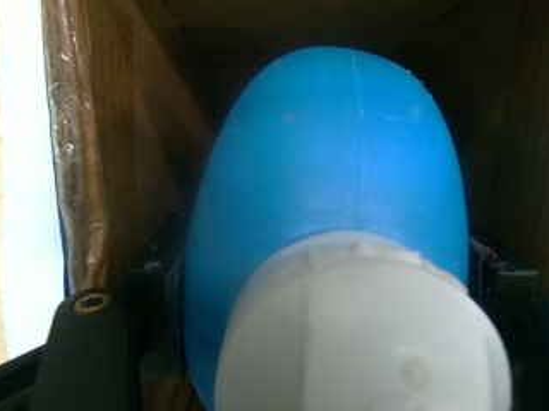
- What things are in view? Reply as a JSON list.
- ["blue bottle with white cap", "brown box", "clear tape", "black gripper parts"]
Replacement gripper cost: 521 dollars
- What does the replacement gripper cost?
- 521 dollars
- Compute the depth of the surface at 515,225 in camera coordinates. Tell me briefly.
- Estimated at 0.08 m.
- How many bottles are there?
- There is one bottle.
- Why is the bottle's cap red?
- It isn't red; the cap is white.
